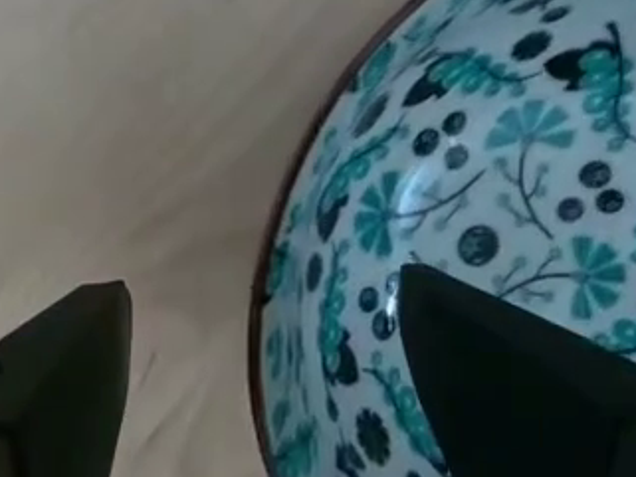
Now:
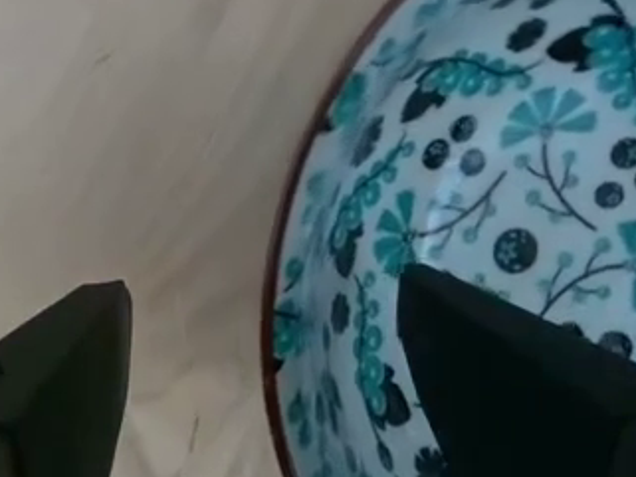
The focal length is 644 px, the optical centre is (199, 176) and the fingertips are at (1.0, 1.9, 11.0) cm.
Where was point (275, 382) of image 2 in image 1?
[260, 315]
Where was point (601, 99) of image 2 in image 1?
[582, 120]
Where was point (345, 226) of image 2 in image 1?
[333, 193]
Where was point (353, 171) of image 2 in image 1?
[352, 141]
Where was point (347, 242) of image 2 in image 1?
[332, 208]
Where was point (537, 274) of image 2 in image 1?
[494, 270]
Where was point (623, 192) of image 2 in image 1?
[583, 209]
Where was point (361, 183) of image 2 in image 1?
[355, 155]
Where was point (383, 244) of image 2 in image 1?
[362, 217]
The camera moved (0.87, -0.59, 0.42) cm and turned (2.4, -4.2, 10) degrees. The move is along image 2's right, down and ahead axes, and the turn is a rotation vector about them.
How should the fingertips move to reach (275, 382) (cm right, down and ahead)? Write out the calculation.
In image 1: (260, 315)
Lens distortion: small
Without the rotation = (260, 315) rotated by (-2.4, 4.2, -10) degrees = (335, 328)
Disparity in x = 335 − 275 = 60 px
Pixels from centre = 335 − 199 = 136 px
Depth = (focal length × move right − pixels from centre × move ahead) ÷ disparity = (644 × 0.87 − 136 × 0.42) ÷ 60 = (560.28 − 57.12) ÷ 60 = 503.16 ÷ 60 = 8.4 cm
Right of the camera = (x − centre x) × depth ÷ focal length = (275 − 199) × 8.4 ÷ 644 = 1.0 cm
Down from the camera = (y − centre y) × depth ÷ focal length = (382 − 176) × 8.4 ÷ 644 = 2.7 cm
Offset = (right, down, depth) − fingertips = (1.0, 2.7, 8.4) − (1.0, 1.9, 11.0) = (0.0, 0.8, -2.6) cm
Between the fingers? maybe
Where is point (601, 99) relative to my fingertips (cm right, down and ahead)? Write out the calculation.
In image 1: (582, 120)
Lens distortion: small
Without the rotation = (582, 120) rotated by (-2.4, 4.2, -10) degrees = (632, 72)
Disparity in x = 632 − 601 = 31 px
Pixels from centre = 632 − 199 = 433 px
Depth = (focal length × move right − pixels from centre × move ahead) ÷ disparity = (644 × 0.87 − 433 × 0.42) ÷ 31 = (560.28 − 181.86) ÷ 31 = 378.42 ÷ 31 = 12.2 cm
Right of the camera = (x − centre x) × depth ÷ focal length = (601 − 199) × 12.2 ÷ 644 = 7.6 cm
Down from the camera = (y − centre y) × depth ÷ focal length = (99 − 176) × 12.2 ÷ 644 = -1.5 cm
Offset = (right, down, depth) − fingertips = (7.6, -1.5, 12.2) − (1.0, 1.9, 11.0) = (6.6, -3.4, 1.2) cm
Between the fingers? no
